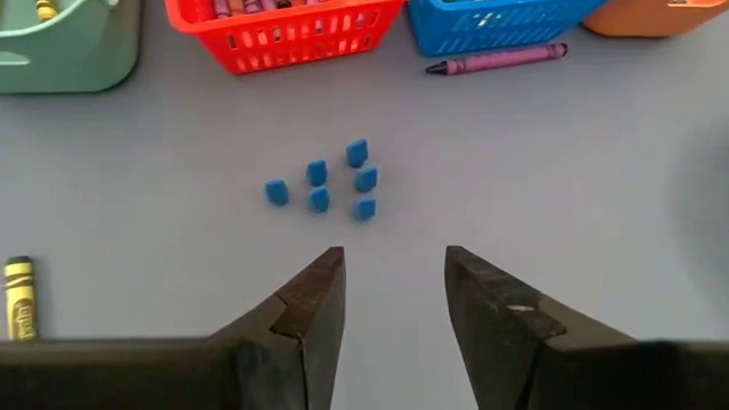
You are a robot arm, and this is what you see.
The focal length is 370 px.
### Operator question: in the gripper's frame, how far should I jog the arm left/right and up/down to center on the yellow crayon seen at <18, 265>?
17.1 cm to the left and 3.1 cm down

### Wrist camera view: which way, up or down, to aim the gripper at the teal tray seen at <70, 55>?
Up

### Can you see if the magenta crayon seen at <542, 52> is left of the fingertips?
No

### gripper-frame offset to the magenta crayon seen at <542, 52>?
9.9 cm to the right, 6.4 cm up and 14.9 cm forward

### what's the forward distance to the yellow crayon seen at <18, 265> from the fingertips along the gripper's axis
5.4 cm

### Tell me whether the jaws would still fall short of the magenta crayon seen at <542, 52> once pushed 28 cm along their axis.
No

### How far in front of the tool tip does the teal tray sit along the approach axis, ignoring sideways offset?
8.0 cm

